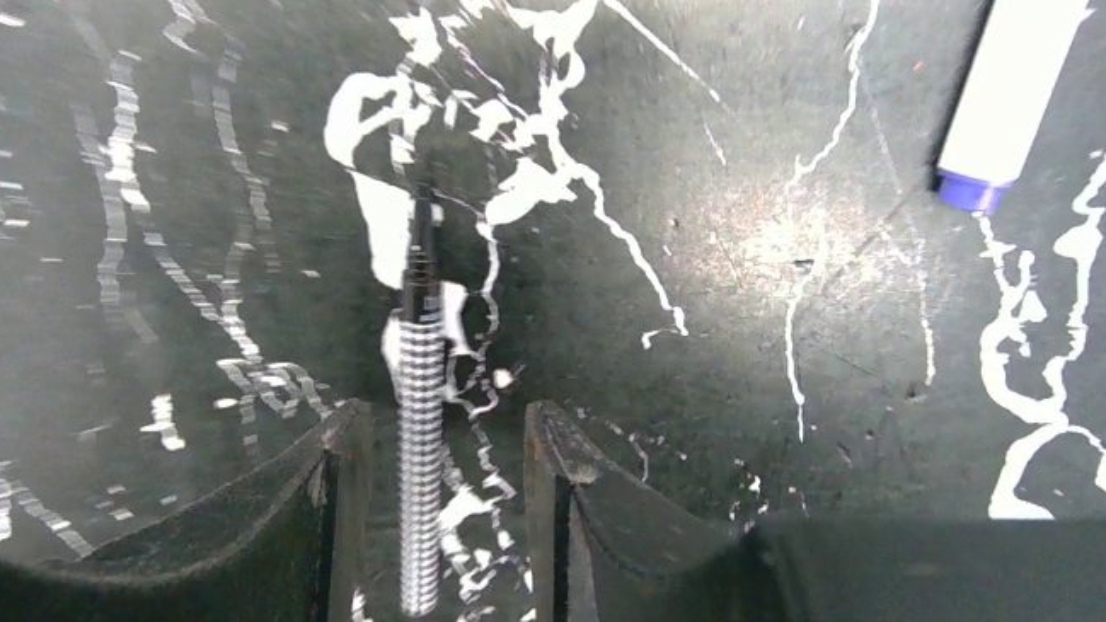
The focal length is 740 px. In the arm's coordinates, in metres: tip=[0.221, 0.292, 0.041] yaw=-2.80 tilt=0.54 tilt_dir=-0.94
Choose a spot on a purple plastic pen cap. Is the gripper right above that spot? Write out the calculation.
Purple plastic pen cap: pixel (972, 195)
Where the gripper would land: (469, 363)
Gap right in the image ≈ 0.099 m
Gap up in the image ≈ 0.045 m
Image right, in the arm's axes = (cos(yaw), sin(yaw)) = (cos(-2.80), sin(-2.80)) = (-0.942, -0.335)
Image up, in the arm's axes = (-sin(yaw), cos(yaw)) = (0.335, -0.942)
Move = gap right × image right + gap up × image up = 0.099 × (-0.942, -0.335) + 0.045 × (0.335, -0.942) = (-0.078, -0.076) m
Target = tip + move = (0.221, 0.292) + (-0.078, -0.076) = (0.143, 0.216) m
Distance to move = √((-0.078)² + (-0.076)²) = 0.109 m
Lined up (within 0.02 m)? 0.109 ≥ 0.02, so no
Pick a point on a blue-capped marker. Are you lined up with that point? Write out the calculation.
Blue-capped marker: pixel (1016, 55)
Where the gripper would land: (469, 363)
Gap right in the image ≈ 0.101 m
Gap up in the image ≈ 0.069 m
Image right, in the arm's axes = (cos(yaw), sin(yaw)) = (cos(-2.80), sin(-2.80)) = (-0.942, -0.335)
Image up, in the arm's axes = (-sin(yaw), cos(yaw)) = (0.335, -0.942)
Move = gap right × image right + gap up × image up = 0.101 × (-0.942, -0.335) + 0.069 × (0.335, -0.942) = (-0.072, -0.099) m
Target = tip + move = (0.221, 0.292) + (-0.072, -0.099) = (0.149, 0.193) m
Distance to move = √((-0.072)² + (-0.099)²) = 0.122 m
Lined up (within 0.02 m)? 0.122 ≥ 0.02, so no
